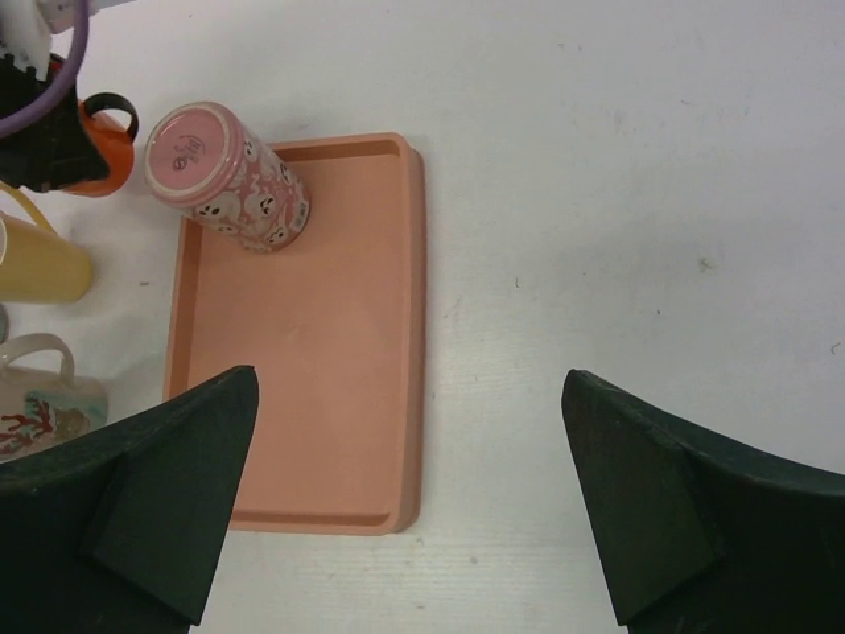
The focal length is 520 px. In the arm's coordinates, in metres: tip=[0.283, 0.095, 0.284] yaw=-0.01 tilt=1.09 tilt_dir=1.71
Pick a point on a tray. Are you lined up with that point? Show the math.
Tray: at (332, 398)
Spot straight below the gripper: (509, 409)
Offset right in the picture ≈ -0.149 m
Offset up in the picture ≈ 0.009 m
Picture right, in the arm's axes = (cos(yaw), sin(yaw)) = (cos(-0.01), sin(-0.01)) = (1.000, -0.010)
Picture up, in the arm's axes = (-sin(yaw), cos(yaw)) = (0.010, 1.000)
Move = offset right × picture right + offset up × picture up = -0.149 × (1.000, -0.010) + 0.009 × (0.010, 1.000) = (-0.149, 0.010) m
New position = tip + move = (0.283, 0.095) + (-0.149, 0.010) = (0.134, 0.105) m
Length of the move = √((-0.149)² + 0.010²) = 0.149 m
Lined up (within 0.02 m)? 0.149 ≥ 0.02, so no
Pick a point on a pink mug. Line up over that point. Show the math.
Pink mug: at (226, 178)
Spot straight below the gripper: (509, 409)
Offset right in the picture ≈ -0.183 m
Offset up in the picture ≈ 0.158 m
Picture right, in the arm's axes = (cos(yaw), sin(yaw)) = (cos(-0.01), sin(-0.01)) = (1.000, -0.010)
Picture up, in the arm's axes = (-sin(yaw), cos(yaw)) = (0.010, 1.000)
Move = offset right × picture right + offset up × picture up = -0.183 × (1.000, -0.010) + 0.158 × (0.010, 1.000) = (-0.181, 0.160) m
New position = tip + move = (0.283, 0.095) + (-0.181, 0.160) = (0.102, 0.255) m
Length of the move = √((-0.181)² + 0.160²) = 0.242 m
Lined up before moving (within 0.02 m)? 0.242 ≥ 0.02, so no
